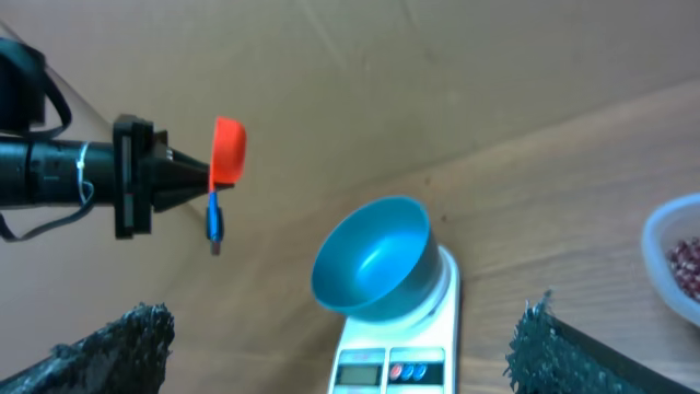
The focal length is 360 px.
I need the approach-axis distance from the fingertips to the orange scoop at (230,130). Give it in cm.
24.7
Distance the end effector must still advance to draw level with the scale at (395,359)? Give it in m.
0.210
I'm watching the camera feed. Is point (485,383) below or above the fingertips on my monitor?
below
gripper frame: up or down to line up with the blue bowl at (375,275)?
down
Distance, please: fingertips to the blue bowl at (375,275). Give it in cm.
39.5
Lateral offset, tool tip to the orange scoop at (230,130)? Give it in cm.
10.9 to the left
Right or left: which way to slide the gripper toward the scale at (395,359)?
right
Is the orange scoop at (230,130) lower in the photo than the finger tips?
no
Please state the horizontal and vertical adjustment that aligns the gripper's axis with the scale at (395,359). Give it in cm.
5.2 to the right; 25.7 down
